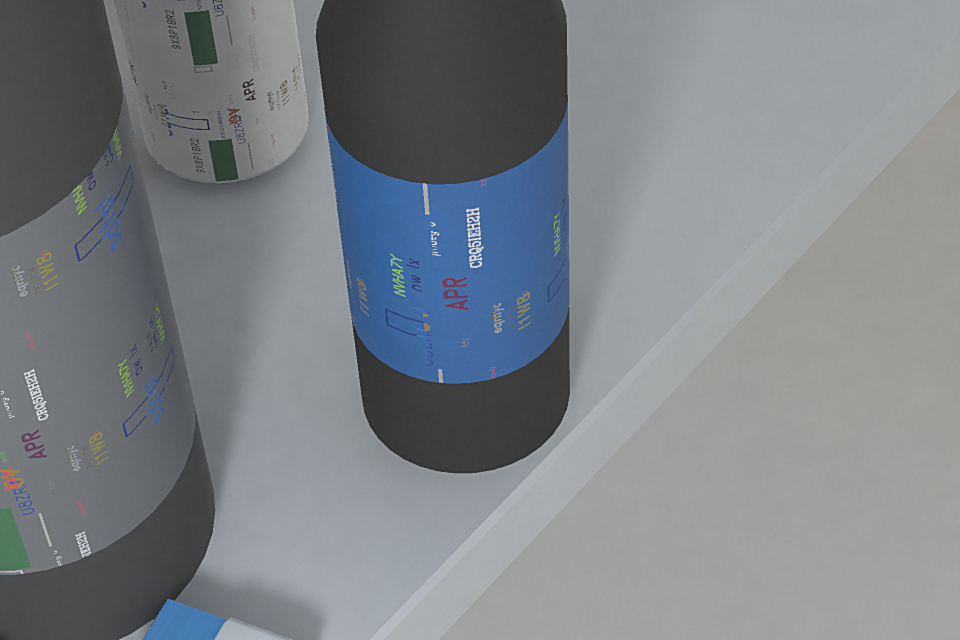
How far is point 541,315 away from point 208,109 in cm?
14.3

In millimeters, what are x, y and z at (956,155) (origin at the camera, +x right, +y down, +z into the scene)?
(393, -136, 1738)

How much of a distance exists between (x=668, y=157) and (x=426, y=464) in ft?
0.463

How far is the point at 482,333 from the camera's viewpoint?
542 millimetres

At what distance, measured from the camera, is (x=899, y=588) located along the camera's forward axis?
4.806 ft

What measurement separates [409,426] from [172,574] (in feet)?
0.248

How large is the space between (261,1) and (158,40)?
0.032m

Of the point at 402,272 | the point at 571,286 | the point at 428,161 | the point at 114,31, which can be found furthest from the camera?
the point at 114,31

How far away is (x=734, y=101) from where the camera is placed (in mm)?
680

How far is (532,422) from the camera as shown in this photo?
0.580 metres

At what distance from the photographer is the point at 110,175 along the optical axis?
459mm

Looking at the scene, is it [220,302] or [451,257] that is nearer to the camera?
[451,257]

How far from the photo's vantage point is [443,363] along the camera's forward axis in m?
0.550

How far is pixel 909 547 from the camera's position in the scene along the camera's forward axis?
58.54 inches

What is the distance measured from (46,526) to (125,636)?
0.058m

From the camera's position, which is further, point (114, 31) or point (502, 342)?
point (114, 31)

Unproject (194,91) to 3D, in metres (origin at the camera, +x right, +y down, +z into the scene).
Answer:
(-0.085, -0.068, 0.629)

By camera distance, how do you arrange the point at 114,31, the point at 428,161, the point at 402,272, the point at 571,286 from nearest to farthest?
the point at 428,161 < the point at 402,272 < the point at 571,286 < the point at 114,31

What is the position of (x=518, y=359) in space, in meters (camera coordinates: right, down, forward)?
(0.010, 0.010, 0.556)

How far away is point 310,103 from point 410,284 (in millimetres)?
173

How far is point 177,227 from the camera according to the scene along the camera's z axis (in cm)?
65.2

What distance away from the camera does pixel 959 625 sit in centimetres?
144.4

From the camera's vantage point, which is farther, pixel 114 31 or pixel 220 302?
pixel 114 31
